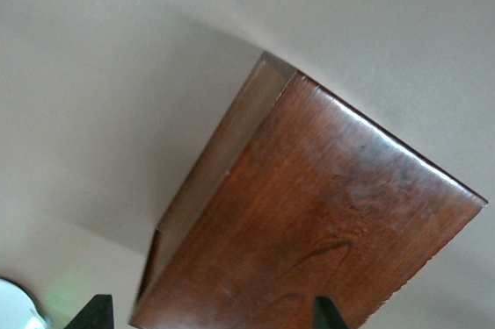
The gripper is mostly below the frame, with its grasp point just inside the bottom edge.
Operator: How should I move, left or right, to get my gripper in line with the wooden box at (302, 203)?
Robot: Right!
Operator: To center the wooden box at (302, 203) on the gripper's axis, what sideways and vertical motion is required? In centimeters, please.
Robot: Move 8.0 centimeters to the right and 2.7 centimeters up.
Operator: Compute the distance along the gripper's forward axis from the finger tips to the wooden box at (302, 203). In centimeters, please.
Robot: Looks like 18.7 centimeters.
